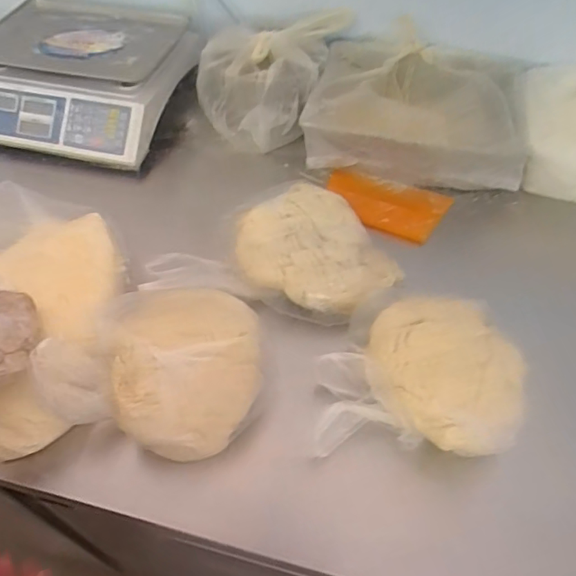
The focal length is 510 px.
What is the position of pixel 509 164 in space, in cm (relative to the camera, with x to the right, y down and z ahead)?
(31.0, -17.3, 71.9)

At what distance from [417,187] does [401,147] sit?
0.088 metres

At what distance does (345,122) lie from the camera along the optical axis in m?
0.736

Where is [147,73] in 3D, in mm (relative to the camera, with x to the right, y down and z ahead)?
(-226, -344, 825)

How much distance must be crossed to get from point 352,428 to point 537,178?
1.611ft

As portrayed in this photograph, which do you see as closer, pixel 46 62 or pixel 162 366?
pixel 162 366

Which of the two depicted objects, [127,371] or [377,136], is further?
[377,136]

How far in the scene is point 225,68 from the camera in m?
0.814

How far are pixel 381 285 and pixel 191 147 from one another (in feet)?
1.493

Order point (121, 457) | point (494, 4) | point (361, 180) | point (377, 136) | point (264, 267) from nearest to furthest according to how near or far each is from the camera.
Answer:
point (121, 457)
point (264, 267)
point (377, 136)
point (361, 180)
point (494, 4)

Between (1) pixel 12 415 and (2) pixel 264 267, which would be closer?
(1) pixel 12 415

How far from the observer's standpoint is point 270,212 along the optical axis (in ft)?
2.296

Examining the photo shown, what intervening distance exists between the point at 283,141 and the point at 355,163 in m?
0.139

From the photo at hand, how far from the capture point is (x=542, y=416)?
0.724 meters

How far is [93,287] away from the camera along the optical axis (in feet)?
2.011

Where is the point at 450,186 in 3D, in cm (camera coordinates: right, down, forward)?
(24.9, -15.6, 78.9)

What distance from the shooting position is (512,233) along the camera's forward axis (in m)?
0.783

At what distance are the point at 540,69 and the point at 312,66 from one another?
37.8 cm

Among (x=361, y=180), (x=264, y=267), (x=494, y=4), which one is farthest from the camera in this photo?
(x=494, y=4)

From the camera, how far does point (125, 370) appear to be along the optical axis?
0.515 metres

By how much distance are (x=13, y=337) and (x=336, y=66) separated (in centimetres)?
68.8

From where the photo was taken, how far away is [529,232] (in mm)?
777

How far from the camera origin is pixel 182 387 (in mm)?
513
